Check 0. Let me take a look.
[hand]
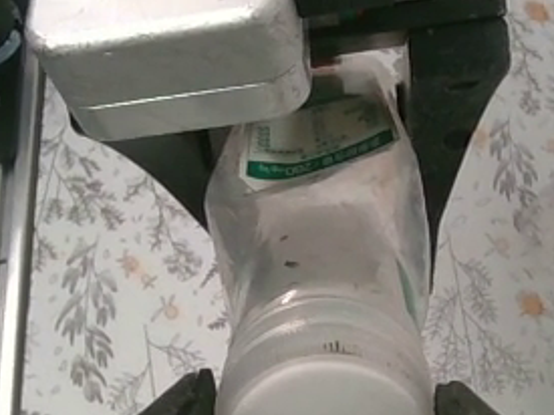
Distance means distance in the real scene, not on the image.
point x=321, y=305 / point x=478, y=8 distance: 76 mm.
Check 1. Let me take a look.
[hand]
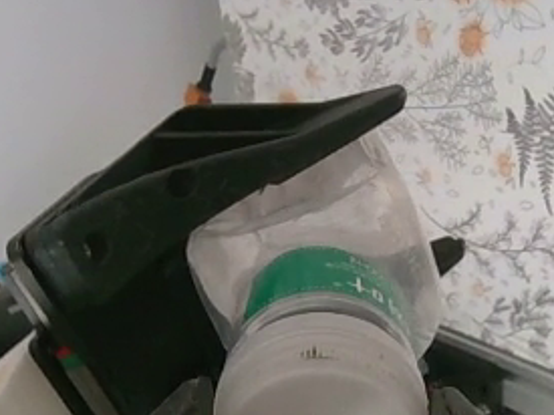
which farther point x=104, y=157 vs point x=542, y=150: Point x=104, y=157.
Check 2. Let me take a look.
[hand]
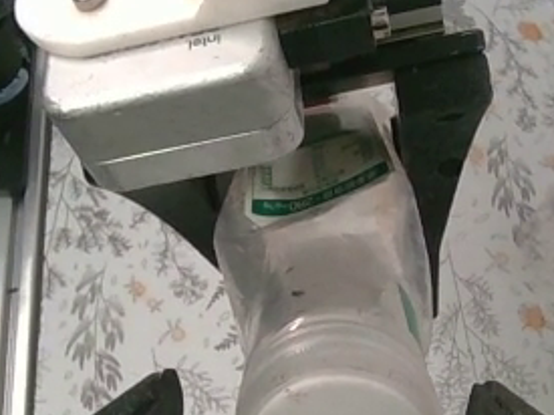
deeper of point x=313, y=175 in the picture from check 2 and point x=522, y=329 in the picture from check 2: Point x=522, y=329 in the picture from check 2.
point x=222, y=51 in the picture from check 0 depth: 126 mm.
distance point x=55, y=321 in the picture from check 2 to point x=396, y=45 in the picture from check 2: 394 mm.
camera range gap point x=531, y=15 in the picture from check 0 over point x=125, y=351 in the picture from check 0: 164 mm.
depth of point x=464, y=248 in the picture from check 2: 570 mm.
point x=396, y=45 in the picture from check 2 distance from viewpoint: 187 mm.
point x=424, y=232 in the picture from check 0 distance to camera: 217 mm.
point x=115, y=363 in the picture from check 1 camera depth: 211 mm.
